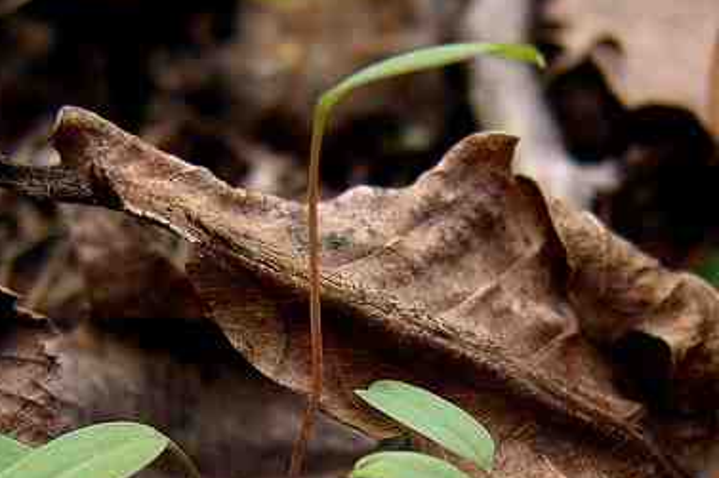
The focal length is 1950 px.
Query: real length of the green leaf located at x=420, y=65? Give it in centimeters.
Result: 1.6
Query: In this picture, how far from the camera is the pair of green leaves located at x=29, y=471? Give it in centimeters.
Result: 14.1
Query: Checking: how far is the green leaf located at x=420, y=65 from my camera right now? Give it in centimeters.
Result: 14.4
